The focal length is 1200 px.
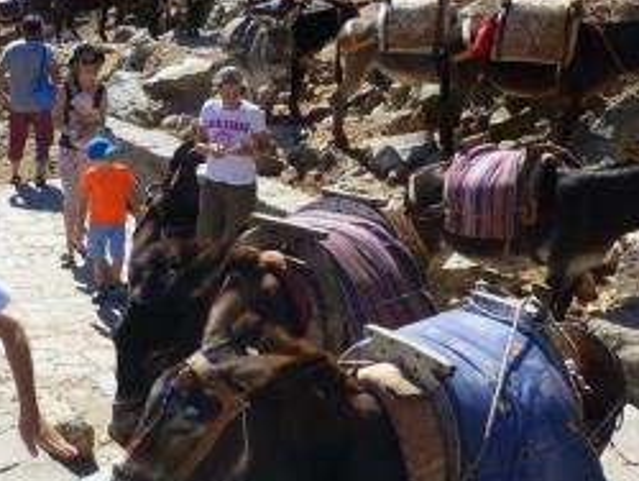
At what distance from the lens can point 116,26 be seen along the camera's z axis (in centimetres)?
2133

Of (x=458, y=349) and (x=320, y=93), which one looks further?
(x=320, y=93)

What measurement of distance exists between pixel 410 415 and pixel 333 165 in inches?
328

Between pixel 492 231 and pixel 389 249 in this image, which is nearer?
pixel 389 249

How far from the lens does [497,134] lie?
37.3 ft

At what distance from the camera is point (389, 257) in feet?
15.2

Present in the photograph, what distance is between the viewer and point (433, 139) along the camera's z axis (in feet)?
37.2

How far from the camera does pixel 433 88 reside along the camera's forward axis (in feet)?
41.7

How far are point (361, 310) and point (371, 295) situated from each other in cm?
11

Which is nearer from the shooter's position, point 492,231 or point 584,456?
point 584,456

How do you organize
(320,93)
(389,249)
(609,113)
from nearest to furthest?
(389,249), (609,113), (320,93)

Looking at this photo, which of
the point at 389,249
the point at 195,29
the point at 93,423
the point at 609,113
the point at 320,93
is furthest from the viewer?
the point at 195,29

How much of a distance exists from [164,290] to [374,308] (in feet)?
2.51

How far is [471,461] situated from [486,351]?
392 millimetres

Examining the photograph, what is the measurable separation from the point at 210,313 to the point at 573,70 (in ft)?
22.5

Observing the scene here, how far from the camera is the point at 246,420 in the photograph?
330 centimetres

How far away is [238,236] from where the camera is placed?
4.45 meters

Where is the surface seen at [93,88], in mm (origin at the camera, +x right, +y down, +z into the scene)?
(-1664, -1125, 8712)

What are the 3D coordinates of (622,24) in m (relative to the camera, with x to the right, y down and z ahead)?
(2.44, -1.76, 10.29)

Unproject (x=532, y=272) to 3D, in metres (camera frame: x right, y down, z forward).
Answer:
(1.32, 0.20, 7.80)

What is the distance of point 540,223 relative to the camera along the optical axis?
6858 mm

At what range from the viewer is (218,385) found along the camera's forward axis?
3.23 metres

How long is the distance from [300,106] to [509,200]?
7209 millimetres
